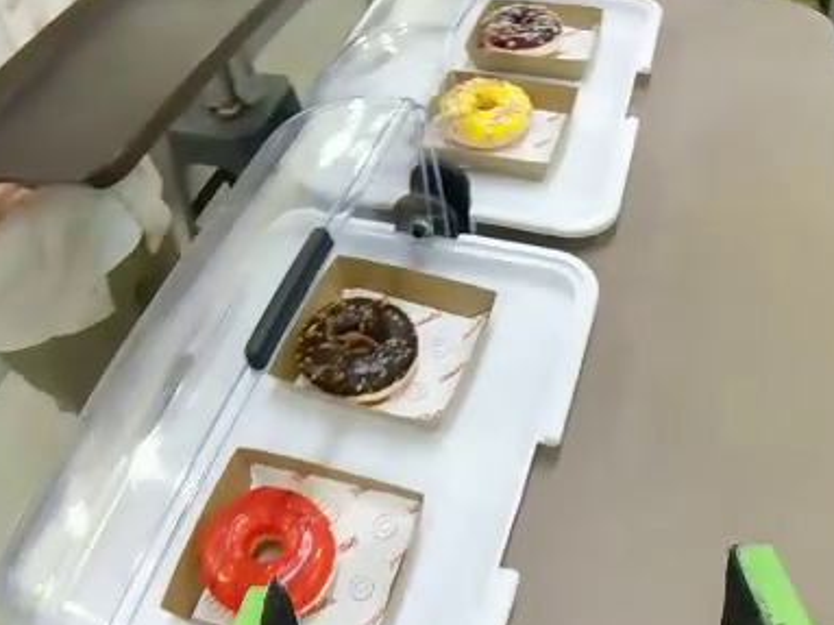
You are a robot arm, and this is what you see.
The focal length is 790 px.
After a horizontal flip of the image, would the yellow donut near (488, 112) sit on the right side of the red-iced donut near (271, 534)?
Answer:
No
Which of the red-iced donut near (271, 534) or the yellow donut near (488, 112) would a right-to-left scan of the image pass over second?
Answer:
The red-iced donut
Sliding the dark sprinkled donut near (521, 25) straight sideways in the image until it meets the chocolate donut near (358, 349), which direction would it travel: right or left?
Answer:
Left
In this frame rotated by 180 degrees, is the chocolate donut near (358, 349) to the right or left of the dark sprinkled donut near (521, 25)?
Answer:
Right
